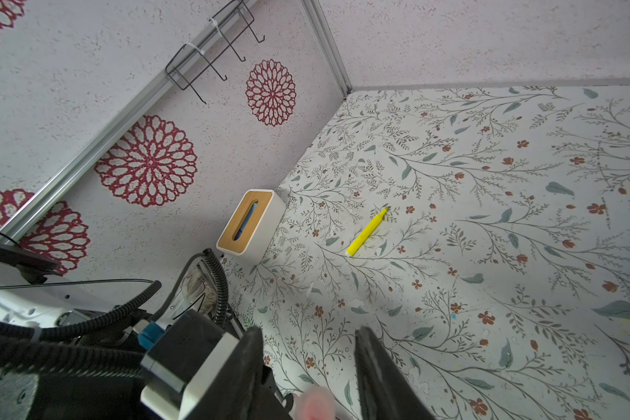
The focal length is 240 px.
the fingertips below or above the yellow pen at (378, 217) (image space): below
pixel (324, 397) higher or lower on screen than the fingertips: lower
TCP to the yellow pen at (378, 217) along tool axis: 13.6 in
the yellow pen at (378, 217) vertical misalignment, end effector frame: 5.7 in down
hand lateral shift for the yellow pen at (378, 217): 5.6 in to the right
